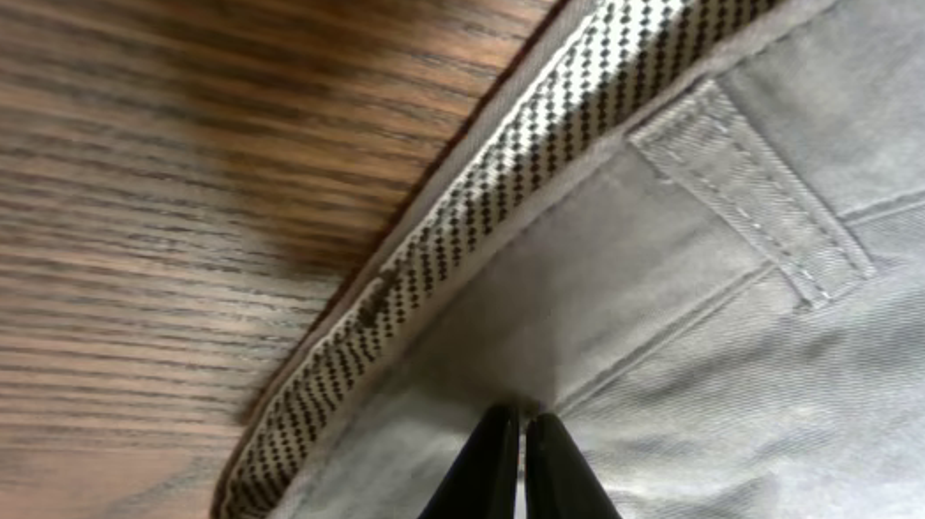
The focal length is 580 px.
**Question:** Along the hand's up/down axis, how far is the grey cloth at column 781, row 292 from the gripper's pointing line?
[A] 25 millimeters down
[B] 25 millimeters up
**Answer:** [B]

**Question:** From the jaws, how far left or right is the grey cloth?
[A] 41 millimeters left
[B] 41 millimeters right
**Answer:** [B]

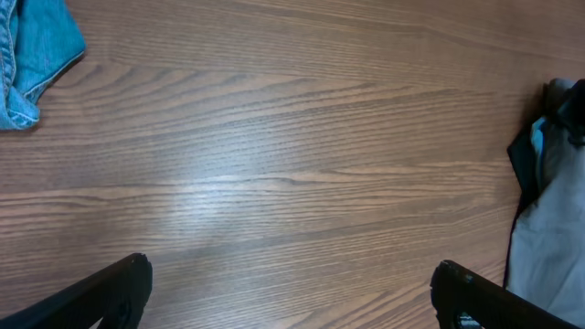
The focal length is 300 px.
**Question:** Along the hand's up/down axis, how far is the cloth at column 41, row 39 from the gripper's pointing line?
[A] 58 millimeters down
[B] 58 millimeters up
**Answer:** [B]

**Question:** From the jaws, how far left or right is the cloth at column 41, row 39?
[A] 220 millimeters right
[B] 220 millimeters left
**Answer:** [B]

